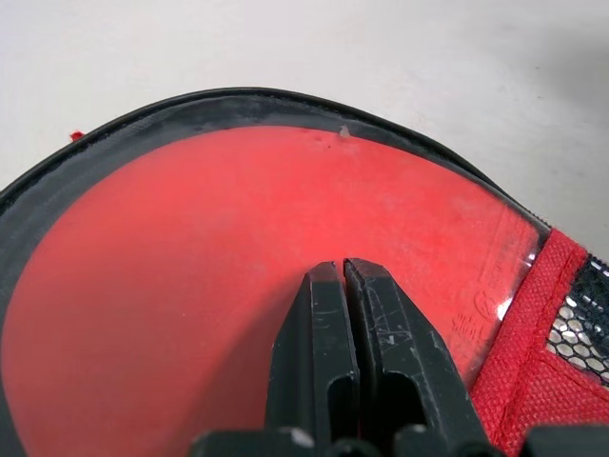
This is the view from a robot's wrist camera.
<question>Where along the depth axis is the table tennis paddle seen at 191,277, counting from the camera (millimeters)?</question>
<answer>106 millimeters</answer>
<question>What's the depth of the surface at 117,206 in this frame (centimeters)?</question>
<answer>11.9 centimeters</answer>
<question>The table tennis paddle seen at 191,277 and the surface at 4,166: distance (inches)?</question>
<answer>4.3 inches</answer>
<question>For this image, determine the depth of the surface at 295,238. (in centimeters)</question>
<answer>11.6 centimeters</answer>
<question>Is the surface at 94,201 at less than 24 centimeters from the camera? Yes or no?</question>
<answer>Yes</answer>
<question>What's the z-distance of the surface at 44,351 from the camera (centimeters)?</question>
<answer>9.3 centimeters</answer>
